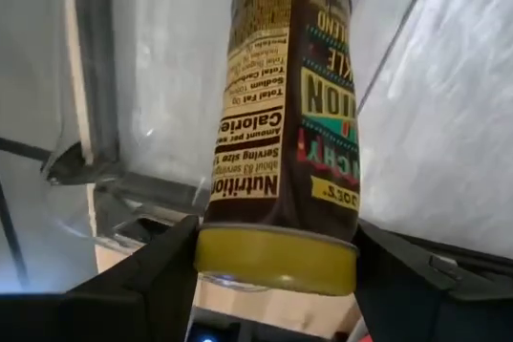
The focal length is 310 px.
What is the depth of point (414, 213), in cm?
28.3
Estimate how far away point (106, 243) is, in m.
0.35
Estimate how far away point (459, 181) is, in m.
0.26
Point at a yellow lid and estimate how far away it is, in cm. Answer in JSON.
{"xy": [274, 259], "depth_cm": 7.6}
